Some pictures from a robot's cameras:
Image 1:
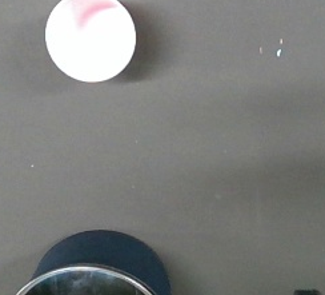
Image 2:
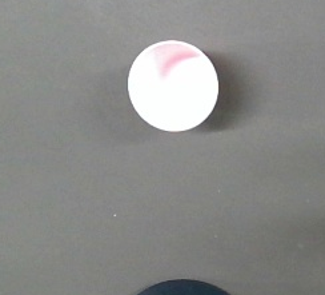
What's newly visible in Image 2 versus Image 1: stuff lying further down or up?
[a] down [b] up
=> b
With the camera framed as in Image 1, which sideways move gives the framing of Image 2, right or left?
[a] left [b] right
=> a
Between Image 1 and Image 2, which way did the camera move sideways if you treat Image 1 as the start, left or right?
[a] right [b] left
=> b
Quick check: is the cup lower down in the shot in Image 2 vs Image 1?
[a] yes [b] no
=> a
